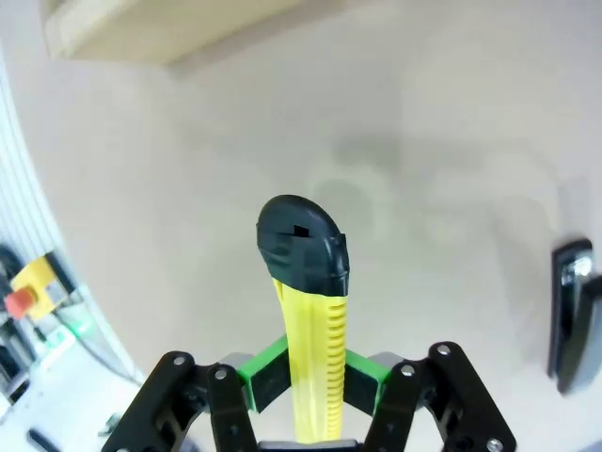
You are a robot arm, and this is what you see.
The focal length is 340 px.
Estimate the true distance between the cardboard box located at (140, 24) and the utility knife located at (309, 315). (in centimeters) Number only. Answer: 12.5
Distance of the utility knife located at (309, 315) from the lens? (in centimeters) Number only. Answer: 10.3
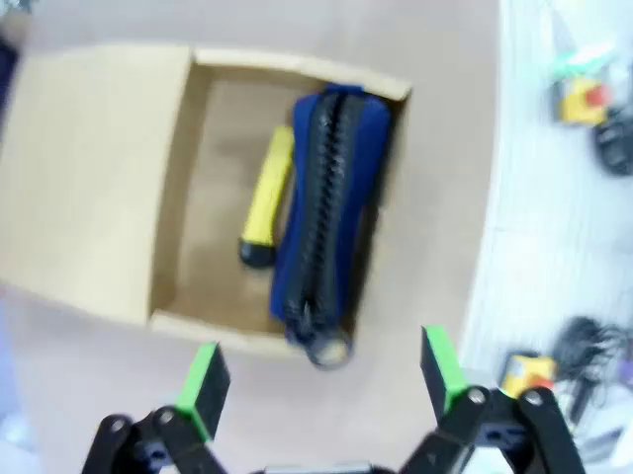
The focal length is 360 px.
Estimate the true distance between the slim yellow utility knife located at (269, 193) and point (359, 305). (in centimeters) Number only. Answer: 13.8
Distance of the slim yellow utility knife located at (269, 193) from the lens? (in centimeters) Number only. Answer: 34.5
